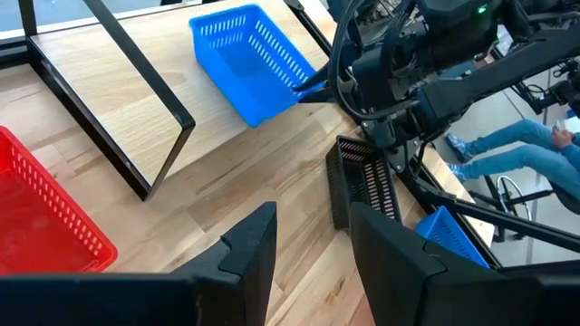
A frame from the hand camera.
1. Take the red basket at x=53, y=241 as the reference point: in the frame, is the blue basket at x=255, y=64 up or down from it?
Up
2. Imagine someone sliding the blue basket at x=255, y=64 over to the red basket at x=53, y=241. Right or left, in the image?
Left
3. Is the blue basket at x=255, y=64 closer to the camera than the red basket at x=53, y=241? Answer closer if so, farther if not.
Farther
